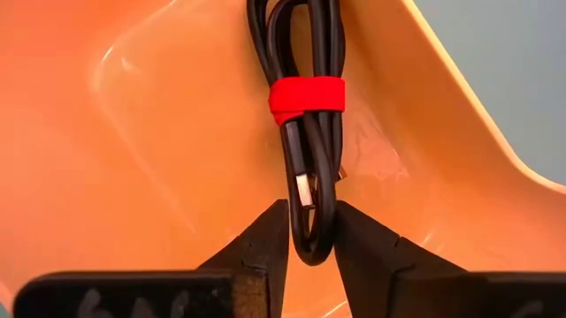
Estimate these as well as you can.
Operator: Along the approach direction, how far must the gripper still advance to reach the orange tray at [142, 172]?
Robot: In the pointing direction, the distance still to close between the jaws and the orange tray at [142, 172] is 3.3 cm.
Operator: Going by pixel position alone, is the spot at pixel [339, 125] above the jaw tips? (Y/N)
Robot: Y.
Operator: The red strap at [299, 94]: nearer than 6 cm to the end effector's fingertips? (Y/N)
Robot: Y.
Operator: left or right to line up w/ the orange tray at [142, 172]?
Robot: Relative to my fingers, the orange tray at [142, 172] is on my left.
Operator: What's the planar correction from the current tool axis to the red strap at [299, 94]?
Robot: In the tool frame, pointing the fingers straight at the red strap at [299, 94] calls for a shift of 0.5 cm left and 4.3 cm up.
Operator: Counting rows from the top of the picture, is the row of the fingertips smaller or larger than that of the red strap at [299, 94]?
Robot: The row number is larger for the fingertips.
